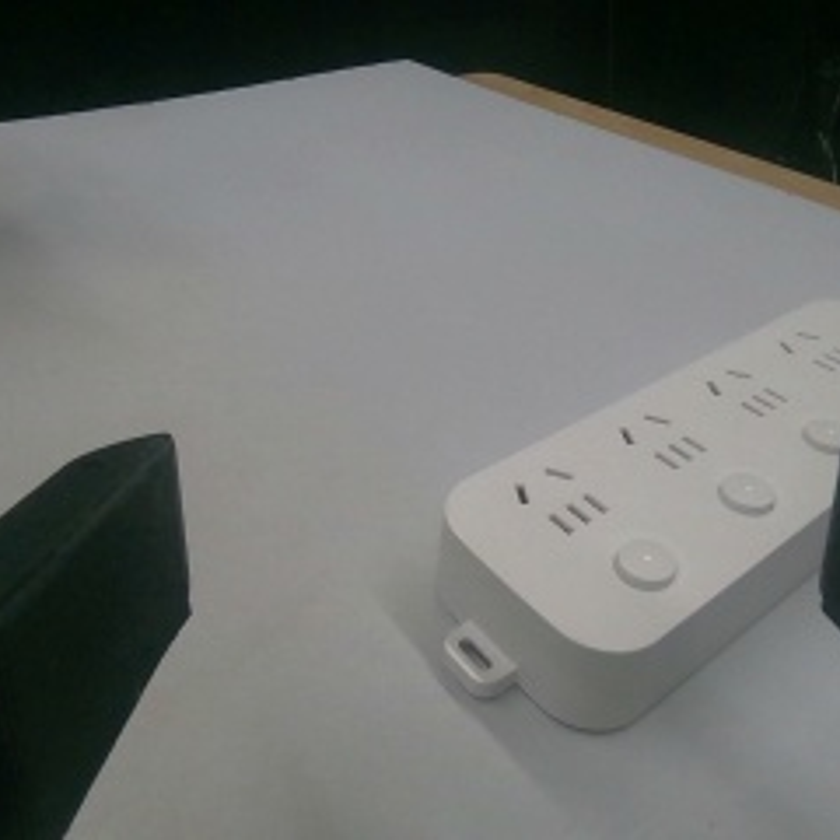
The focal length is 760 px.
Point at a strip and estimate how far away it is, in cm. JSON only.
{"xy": [712, 488], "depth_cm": 20.7}
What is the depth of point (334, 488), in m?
0.249
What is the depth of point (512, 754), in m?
0.178
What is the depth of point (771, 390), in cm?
24.4
